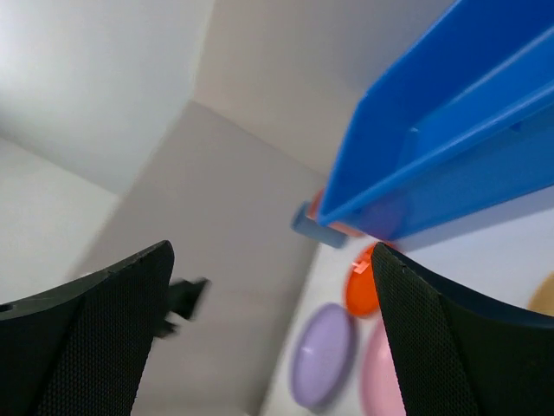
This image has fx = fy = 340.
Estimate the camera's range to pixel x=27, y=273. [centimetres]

173.5 centimetres

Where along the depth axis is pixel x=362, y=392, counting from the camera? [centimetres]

50.2 centimetres

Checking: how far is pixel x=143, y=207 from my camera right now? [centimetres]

89.7 centimetres

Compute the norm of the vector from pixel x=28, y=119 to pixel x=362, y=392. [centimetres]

189.3 centimetres

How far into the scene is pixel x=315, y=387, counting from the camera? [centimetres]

63.5 centimetres

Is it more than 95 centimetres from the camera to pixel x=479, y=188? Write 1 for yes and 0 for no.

0

